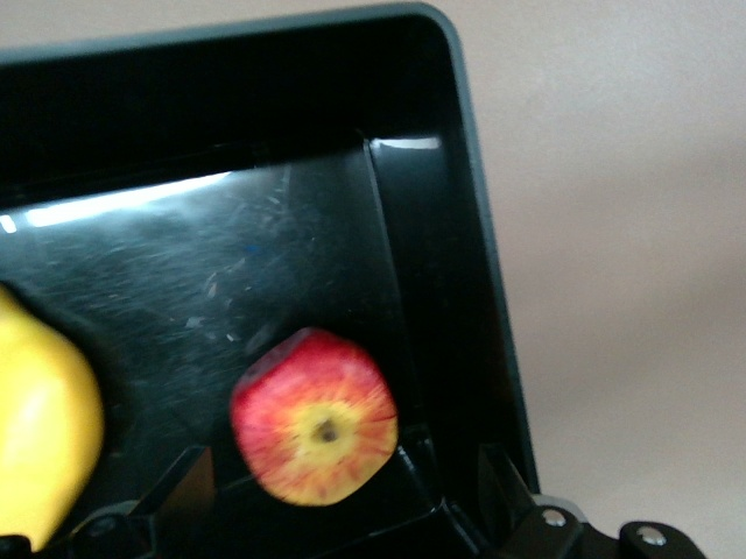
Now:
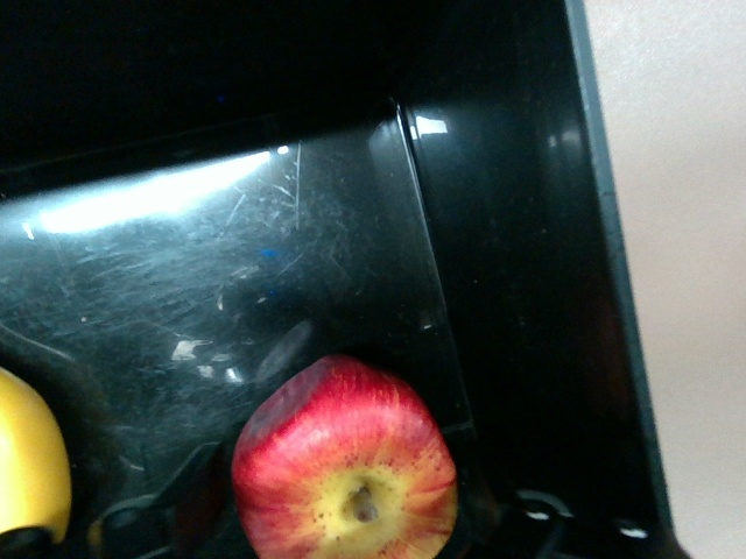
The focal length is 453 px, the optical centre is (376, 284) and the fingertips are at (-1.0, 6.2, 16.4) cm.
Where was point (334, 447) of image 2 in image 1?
[307, 386]
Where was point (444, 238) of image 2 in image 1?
[397, 241]
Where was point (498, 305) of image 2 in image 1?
[432, 291]
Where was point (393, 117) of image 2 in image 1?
[361, 146]
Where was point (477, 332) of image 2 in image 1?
[420, 313]
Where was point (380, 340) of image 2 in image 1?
[346, 320]
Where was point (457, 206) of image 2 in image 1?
[405, 217]
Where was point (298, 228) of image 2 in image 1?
[285, 230]
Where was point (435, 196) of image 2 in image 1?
[391, 209]
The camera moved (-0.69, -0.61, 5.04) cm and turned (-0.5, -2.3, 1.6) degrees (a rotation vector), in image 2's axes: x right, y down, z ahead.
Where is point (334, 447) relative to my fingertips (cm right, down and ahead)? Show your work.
Match in image 1: (307, 386)
Lens distortion: small
Without the rotation = (307, 386) rotated by (0.5, 2.3, -1.6) degrees = (328, 383)
Shift in y = 383 - 447 = -64 px
Pixels from centre = 383 - 284 = 99 px
Depth = (focal length · move down - pixels from centre · move ahead) / shift = (453 · (-0.61) - 99 · 5.04) / (-64) = (-276.33 - 498.96) / (-64) = -775.29 / (-64) = 12.1 cm
Right of the camera = (x - centre x) · depth / focal length = (334 - 376) · 12.1 / 453 = -1.1 cm
Down from the camera = (y - centre y) · depth / focal length = (447 - 284) · 12.1 / 453 = 4.4 cm
From the fingertips = (right, down, depth) - fingertips = (-1.1, 4.4, 12.1) - (-1.0, 6.2, 16.4) = (-0.1, -1.8, -4.3) cm
Is that point where the fingertips would close? no
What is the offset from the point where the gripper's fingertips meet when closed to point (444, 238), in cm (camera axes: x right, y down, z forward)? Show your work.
Match in image 1: (397, 241)
Lens distortion: small
Without the rotation = (397, 241) rotated by (0.5, 2.3, -1.6) degrees = (414, 236)
Shift in x = 414 - 444 = -30 px
Pixels from centre = 414 - 376 = 38 px
Depth = (focal length · move right - pixels from centre · move ahead) / shift = (453 · (-0.69) - 38 · 5.04) / (-30) = (-312.57 - 191.52) / (-30) = -504.09 / (-30) = 16.8 cm
Right of the camera = (x - centre x) · depth / focal length = (444 - 376) · 16.8 / 453 = 2.5 cm
Down from the camera = (y - centre y) · depth / focal length = (238 - 284) · 16.8 / 453 = -1.7 cm
From the fingertips = (right, down, depth) - fingertips = (2.5, -1.7, 16.8) - (-1.0, 6.2, 16.4) = (3.5, -7.9, 0.4) cm
Is that point where the fingertips would close? no
